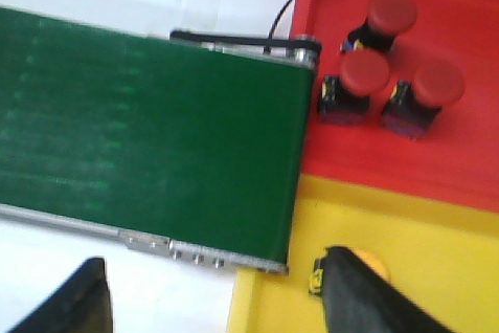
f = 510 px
Question: Would a 6 cm slot accommodate the red button @ (365, 69) widthwise?
Answer: yes

Question: How far into the scene is the yellow tray @ (474, 267), counting from the camera?
Answer: about 40.7 cm

Question: Tell me how far into the scene the red button @ (365, 69) sits, measured from the camera.
Answer: about 37.3 cm

